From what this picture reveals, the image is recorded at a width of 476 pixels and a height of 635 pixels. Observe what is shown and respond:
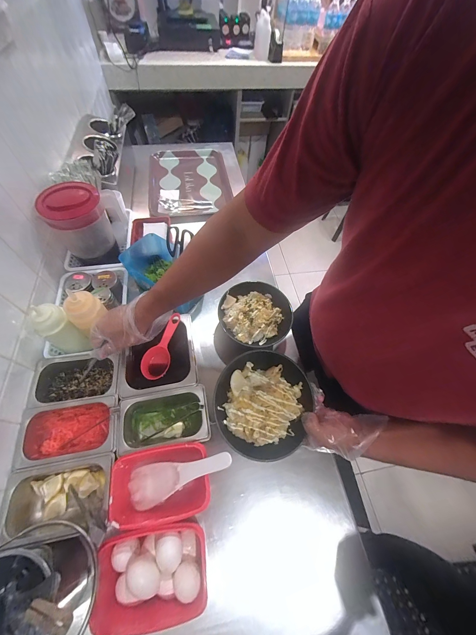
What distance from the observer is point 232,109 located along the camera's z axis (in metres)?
1.446

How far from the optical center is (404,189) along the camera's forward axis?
0.660ft

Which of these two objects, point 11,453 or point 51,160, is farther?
point 51,160

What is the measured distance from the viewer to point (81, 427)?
508mm

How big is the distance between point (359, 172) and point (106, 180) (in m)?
0.753

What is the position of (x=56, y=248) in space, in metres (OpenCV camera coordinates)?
(-0.487, -0.185, 0.623)

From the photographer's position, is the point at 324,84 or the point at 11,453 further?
the point at 11,453

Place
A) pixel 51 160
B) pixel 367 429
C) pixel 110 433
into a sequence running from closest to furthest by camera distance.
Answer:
pixel 367 429 < pixel 110 433 < pixel 51 160

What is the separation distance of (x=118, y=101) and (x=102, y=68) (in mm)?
157

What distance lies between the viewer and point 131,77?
1172mm

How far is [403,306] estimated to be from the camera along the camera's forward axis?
0.264 metres

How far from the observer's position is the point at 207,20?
121.9cm

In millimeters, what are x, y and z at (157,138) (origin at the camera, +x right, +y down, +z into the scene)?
(-571, -1263, 1603)

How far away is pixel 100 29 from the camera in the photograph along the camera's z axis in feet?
3.852

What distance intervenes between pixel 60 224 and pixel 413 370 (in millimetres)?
705

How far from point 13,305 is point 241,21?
190.5 centimetres

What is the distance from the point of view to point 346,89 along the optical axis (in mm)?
187

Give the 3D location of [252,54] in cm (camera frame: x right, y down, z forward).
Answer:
(8.1, -148.7, 127.4)

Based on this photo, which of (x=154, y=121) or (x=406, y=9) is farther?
(x=154, y=121)

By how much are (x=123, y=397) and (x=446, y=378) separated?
51.7 centimetres

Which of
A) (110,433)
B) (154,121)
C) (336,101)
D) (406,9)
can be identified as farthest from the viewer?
(154,121)

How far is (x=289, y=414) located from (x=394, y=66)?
0.450 meters

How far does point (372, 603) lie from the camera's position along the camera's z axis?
43.9 cm
